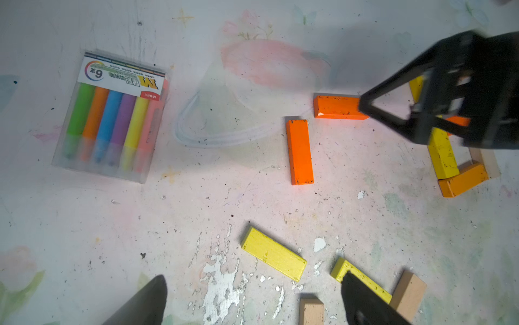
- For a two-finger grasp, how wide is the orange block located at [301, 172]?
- 3.2 centimetres
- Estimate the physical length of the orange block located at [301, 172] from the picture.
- 8.7 centimetres
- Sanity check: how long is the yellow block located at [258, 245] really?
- 9.0 centimetres
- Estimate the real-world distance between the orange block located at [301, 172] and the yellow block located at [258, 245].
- 11.1 centimetres
